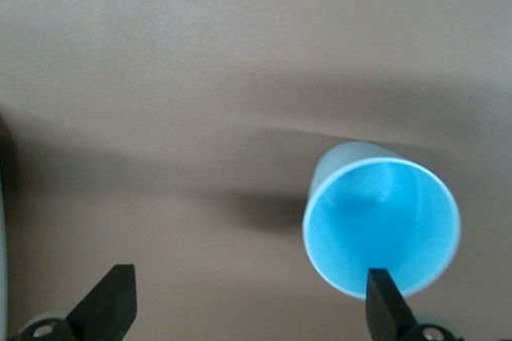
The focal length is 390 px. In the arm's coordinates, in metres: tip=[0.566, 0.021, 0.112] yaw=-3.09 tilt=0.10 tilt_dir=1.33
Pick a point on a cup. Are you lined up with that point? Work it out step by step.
Cup: at (382, 219)
Spot straight below the gripper: (266, 197)
Error right in the picture: about 0.079 m
Error up in the picture: about -0.013 m
Picture right, in the arm's axes = (cos(yaw), sin(yaw)) = (cos(-3.09), sin(-3.09)) = (-0.999, -0.052)
Picture up, in the arm's axes = (-sin(yaw), cos(yaw)) = (0.052, -0.999)
Move = error right * picture right + error up * picture up = 0.079 * (-0.999, -0.052) + (-0.013) * (0.052, -0.999) = (-0.080, 0.009) m
Goal = tip + move = (0.566, 0.021) + (-0.080, 0.009) = (0.486, 0.030) m
Length of the move = sqrt((-0.080)^2 + 0.009^2) = 0.081 m
Lined up (within 0.02 m)? 0.081 >= 0.02, so no
